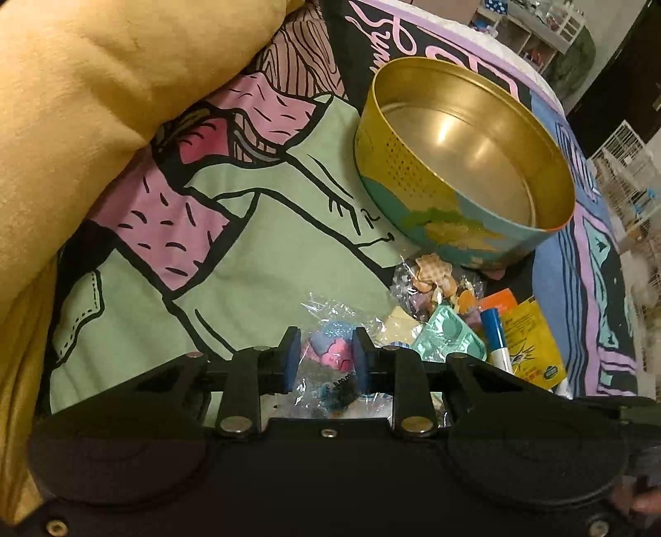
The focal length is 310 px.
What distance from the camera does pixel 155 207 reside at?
0.232 meters

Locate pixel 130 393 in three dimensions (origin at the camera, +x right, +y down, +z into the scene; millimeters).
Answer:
(-51, 34, 61)

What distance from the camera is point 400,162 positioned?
0.802 feet

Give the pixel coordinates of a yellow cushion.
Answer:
(74, 103)

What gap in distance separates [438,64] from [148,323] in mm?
432

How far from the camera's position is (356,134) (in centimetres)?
31.6

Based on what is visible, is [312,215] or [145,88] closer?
[145,88]

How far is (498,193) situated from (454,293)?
0.182 meters

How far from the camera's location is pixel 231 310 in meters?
0.219

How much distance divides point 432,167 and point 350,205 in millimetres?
134

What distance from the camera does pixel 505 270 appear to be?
0.300m

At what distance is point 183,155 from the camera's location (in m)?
0.263

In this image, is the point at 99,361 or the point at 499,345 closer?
the point at 99,361

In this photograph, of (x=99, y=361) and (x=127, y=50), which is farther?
(x=99, y=361)

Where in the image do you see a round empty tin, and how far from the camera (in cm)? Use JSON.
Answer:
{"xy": [467, 136], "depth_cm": 38.5}

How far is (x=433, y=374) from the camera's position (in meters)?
0.093

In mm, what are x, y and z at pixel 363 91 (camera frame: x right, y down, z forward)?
(47, -233, 371)

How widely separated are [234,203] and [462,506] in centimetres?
25.6

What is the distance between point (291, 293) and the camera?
9.34 inches
